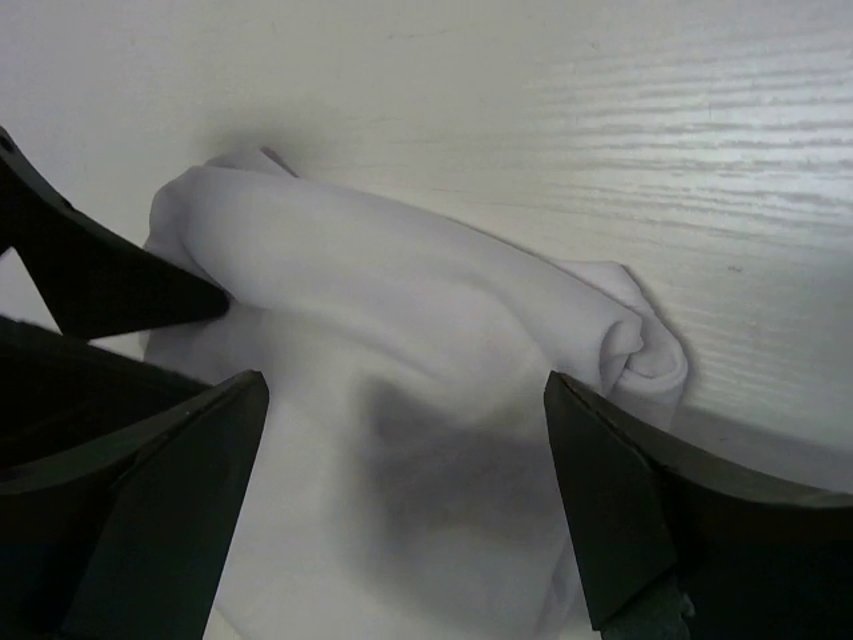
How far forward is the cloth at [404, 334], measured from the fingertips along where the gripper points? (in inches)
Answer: 1.5
